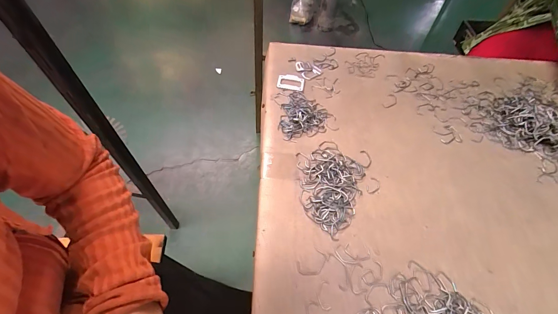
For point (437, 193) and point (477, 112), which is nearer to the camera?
point (437, 193)

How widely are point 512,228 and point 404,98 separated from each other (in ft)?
0.89

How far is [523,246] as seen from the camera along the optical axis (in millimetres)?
387

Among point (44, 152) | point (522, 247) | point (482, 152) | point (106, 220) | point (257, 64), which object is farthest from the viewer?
point (257, 64)

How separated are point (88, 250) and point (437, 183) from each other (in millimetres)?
460

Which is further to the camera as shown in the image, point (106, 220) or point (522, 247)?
point (522, 247)

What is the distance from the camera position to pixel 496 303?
1.139 feet

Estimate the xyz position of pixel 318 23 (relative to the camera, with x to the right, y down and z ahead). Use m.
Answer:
(0.318, -1.062, 2.218)

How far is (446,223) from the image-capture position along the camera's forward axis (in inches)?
15.57

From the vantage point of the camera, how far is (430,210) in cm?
40.5

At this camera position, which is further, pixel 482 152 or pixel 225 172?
pixel 225 172

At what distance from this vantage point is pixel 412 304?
33.7cm

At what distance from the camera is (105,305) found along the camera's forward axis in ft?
0.77

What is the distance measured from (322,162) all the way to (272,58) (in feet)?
0.88

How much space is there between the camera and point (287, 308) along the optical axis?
328 millimetres

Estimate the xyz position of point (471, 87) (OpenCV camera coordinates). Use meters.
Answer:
(0.394, -0.142, 0.568)

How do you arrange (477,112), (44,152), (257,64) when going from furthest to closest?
(257,64), (477,112), (44,152)

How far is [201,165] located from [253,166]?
25.9cm

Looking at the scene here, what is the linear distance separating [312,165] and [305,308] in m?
0.19

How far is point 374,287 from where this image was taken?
34.6 cm

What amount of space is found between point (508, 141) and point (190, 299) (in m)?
0.63

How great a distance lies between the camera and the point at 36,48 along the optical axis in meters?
0.43

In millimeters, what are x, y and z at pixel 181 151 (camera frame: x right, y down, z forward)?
(-498, -29, 1422)
